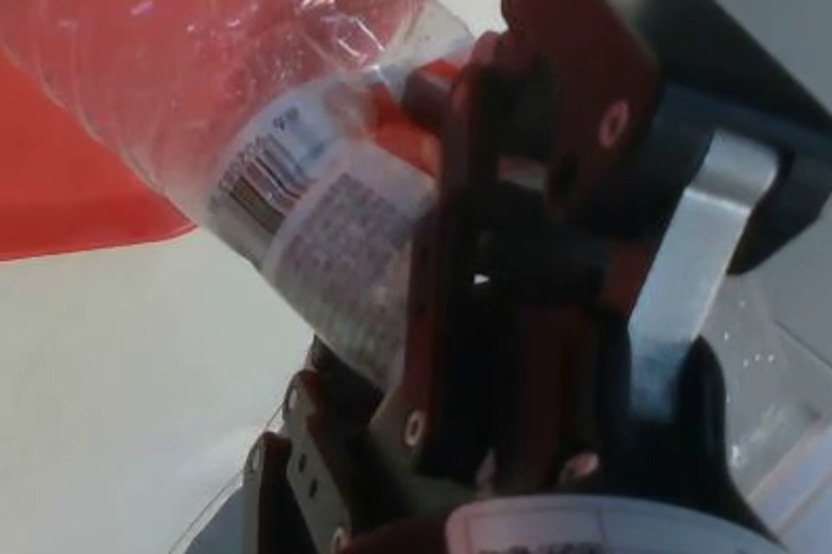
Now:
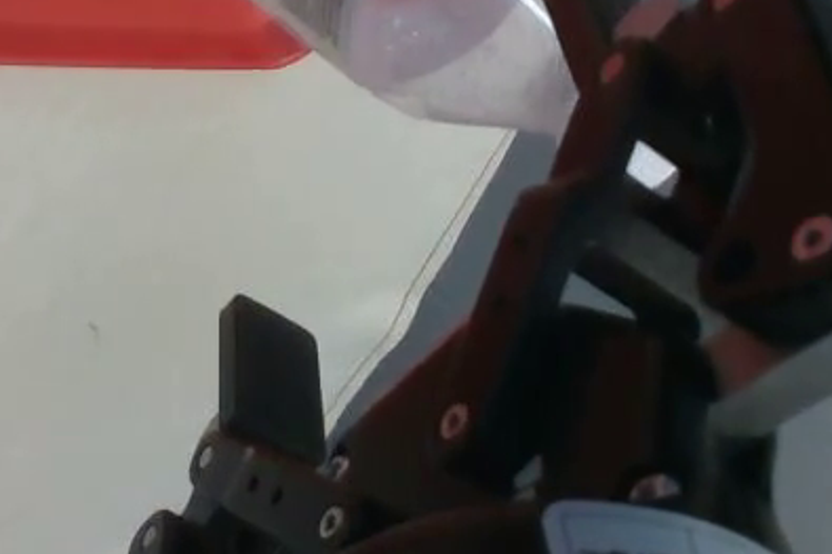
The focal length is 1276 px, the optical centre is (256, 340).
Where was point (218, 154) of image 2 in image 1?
[83, 322]
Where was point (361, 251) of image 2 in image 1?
[218, 393]
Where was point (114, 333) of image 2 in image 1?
out of view
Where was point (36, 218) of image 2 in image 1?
out of view
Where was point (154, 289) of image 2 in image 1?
out of view
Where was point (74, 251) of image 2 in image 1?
out of view
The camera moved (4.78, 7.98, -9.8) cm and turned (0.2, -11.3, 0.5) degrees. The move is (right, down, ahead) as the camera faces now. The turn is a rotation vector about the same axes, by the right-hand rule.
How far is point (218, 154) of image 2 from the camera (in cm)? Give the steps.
In image 1: (83, 322)
Lens distortion: small
With the camera's turn undone = (83, 322) rotated by (-0.2, 11.3, -0.5) degrees = (336, 327)
Disparity in y = 327 - 154 = 173 px
Pixels from centre = 327 - 340 = -13 px
Depth = (focal length · move down - pixels from centre · move ahead) / disparity = (1276 · 7.98 - (-13) · (-9.8)) / 173 = (10182.48 - 127.4) / 173 = 10055.08 / 173 = 58.1 cm
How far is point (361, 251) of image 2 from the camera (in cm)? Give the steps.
In image 1: (218, 393)
Lens distortion: small
With the camera's turn undone = (218, 393) rotated by (-0.2, 11.3, -0.5) degrees = (472, 397)
Disparity in y = 397 - 251 = 146 px
Pixels from centre = 397 - 340 = 57 px
Depth = (focal length · move down - pixels from centre · move ahead) / disparity = (1276 · 7.98 - 57 · (-9.8)) / 146 = (10182.48 - (-558.6)) / 146 = 10741.08 / 146 = 73.6 cm
